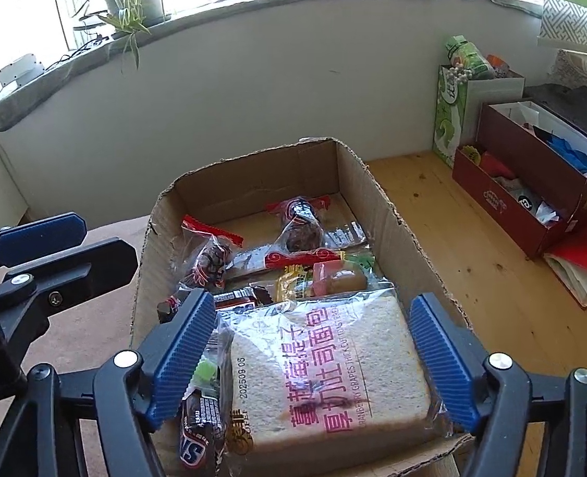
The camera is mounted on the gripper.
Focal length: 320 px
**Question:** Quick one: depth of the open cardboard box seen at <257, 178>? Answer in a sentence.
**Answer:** Relative to the camera, the open cardboard box seen at <257, 178> sits at a depth of 0.299 m.

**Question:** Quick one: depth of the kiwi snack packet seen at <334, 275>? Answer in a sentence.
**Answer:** Relative to the camera, the kiwi snack packet seen at <334, 275> sits at a depth of 0.217 m.

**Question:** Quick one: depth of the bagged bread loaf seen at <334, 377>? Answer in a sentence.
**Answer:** Relative to the camera, the bagged bread loaf seen at <334, 377> sits at a depth of 0.154 m.

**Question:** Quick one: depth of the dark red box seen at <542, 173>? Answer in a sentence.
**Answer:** Relative to the camera, the dark red box seen at <542, 173> sits at a depth of 0.466 m.

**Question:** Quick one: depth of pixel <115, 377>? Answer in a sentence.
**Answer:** Relative to the camera, pixel <115, 377> sits at a depth of 0.067 m.

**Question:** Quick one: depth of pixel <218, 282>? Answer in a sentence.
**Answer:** Relative to the camera, pixel <218, 282> sits at a depth of 0.225 m.

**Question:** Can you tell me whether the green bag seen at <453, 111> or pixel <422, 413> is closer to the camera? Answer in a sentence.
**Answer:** The green bag seen at <453, 111> and pixel <422, 413> differ in depth, and the closer of them is pixel <422, 413>.

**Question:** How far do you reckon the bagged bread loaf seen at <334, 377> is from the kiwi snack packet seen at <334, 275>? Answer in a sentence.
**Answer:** The distance separating the bagged bread loaf seen at <334, 377> and the kiwi snack packet seen at <334, 275> is roughly 0.079 m.

